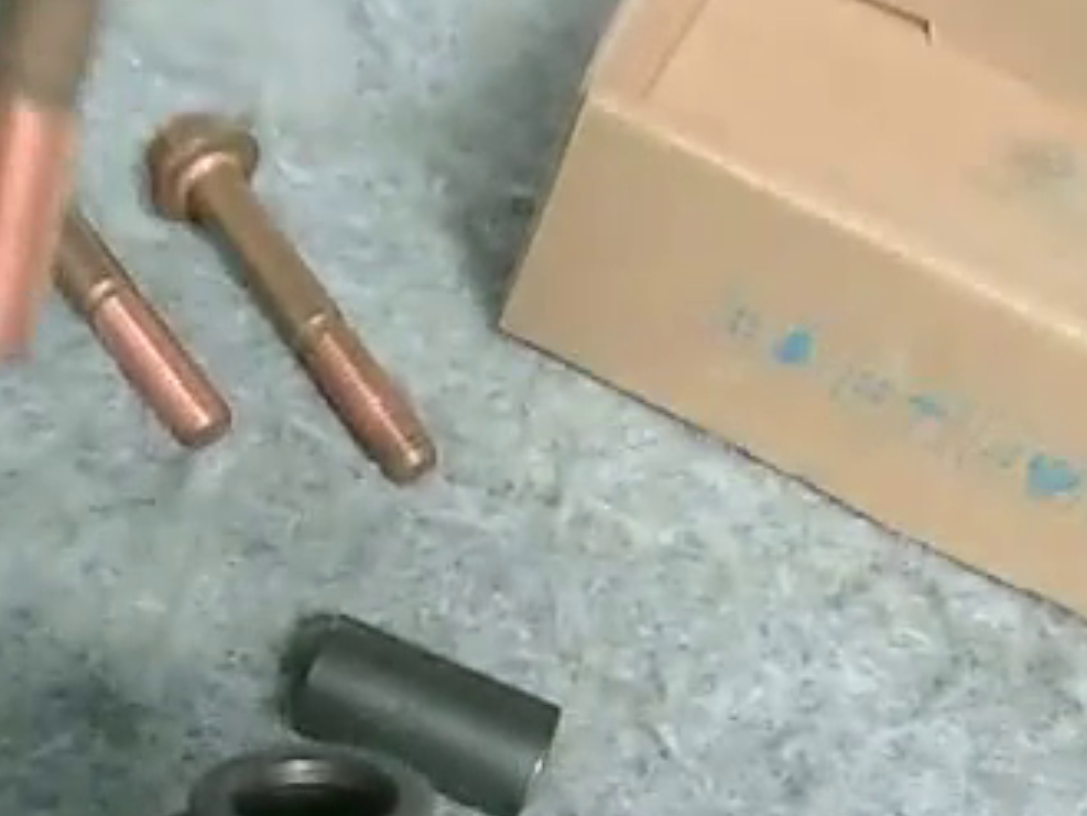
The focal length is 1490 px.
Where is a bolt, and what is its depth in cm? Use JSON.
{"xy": [203, 156], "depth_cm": 25.4}
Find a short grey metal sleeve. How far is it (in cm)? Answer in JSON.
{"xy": [474, 735], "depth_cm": 20.1}
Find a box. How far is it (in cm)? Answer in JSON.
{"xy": [959, 74], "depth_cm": 33.5}
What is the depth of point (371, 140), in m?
0.28
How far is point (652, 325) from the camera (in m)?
0.24
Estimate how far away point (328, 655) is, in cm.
20.3
